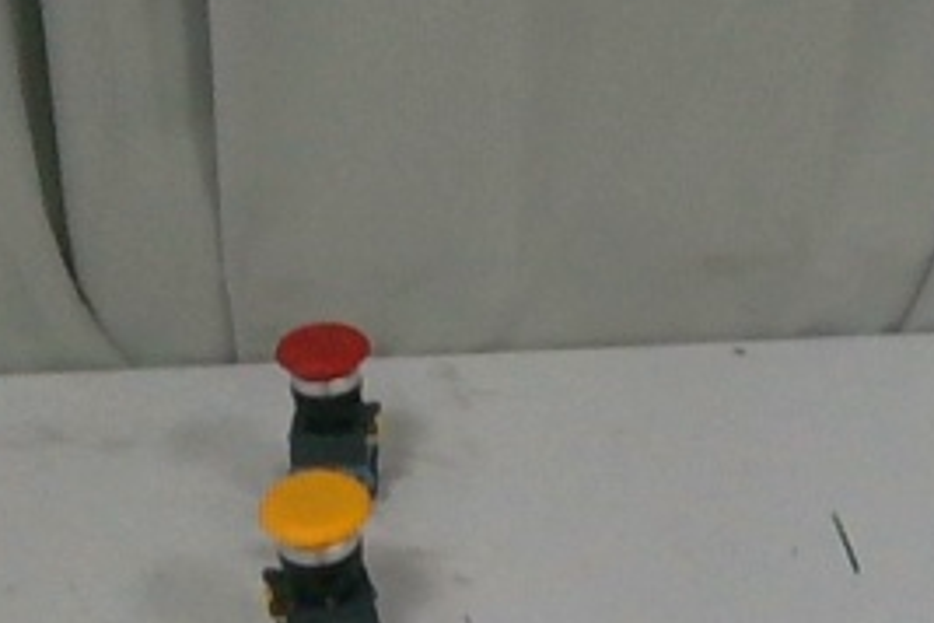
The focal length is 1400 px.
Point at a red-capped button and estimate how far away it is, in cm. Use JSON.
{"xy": [327, 351], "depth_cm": 56.3}
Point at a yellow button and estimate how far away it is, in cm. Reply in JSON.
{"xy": [320, 509], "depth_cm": 46.9}
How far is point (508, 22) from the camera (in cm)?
59.2
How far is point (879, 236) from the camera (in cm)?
66.4
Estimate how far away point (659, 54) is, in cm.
60.3
